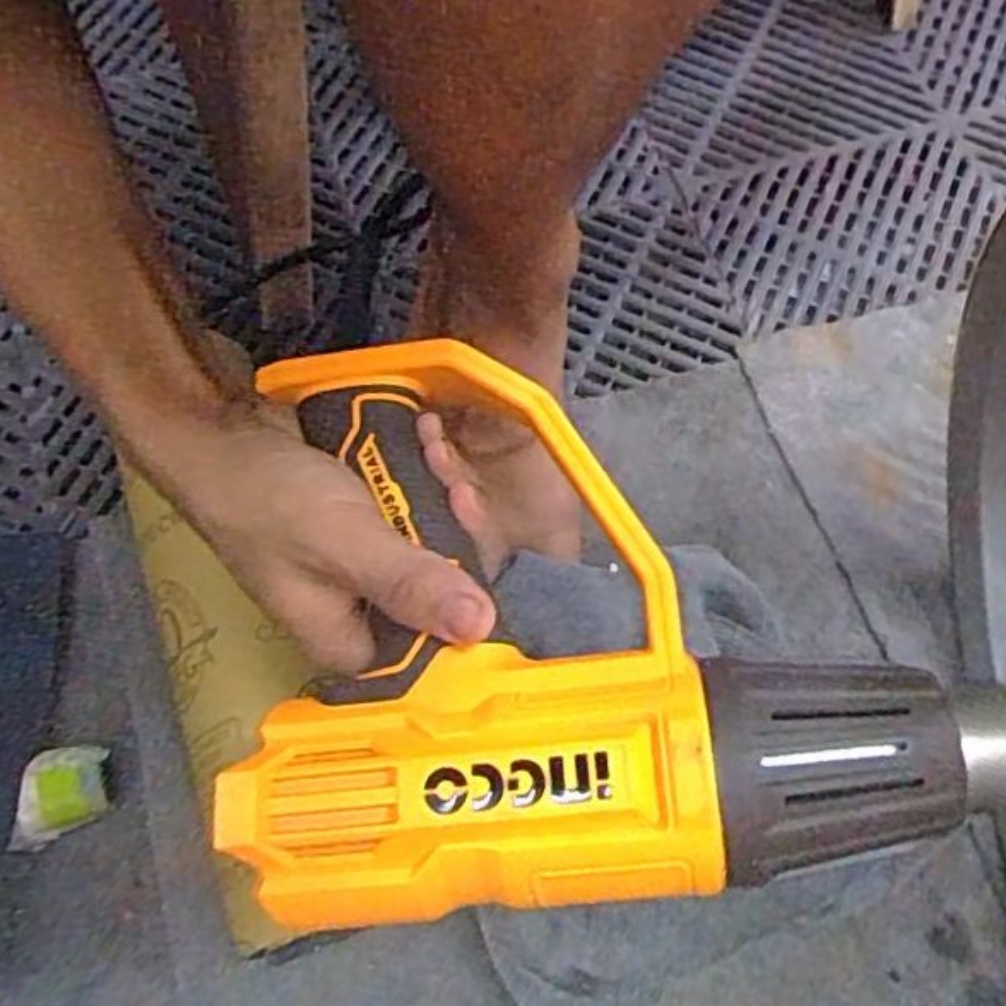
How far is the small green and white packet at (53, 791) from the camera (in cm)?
42.7
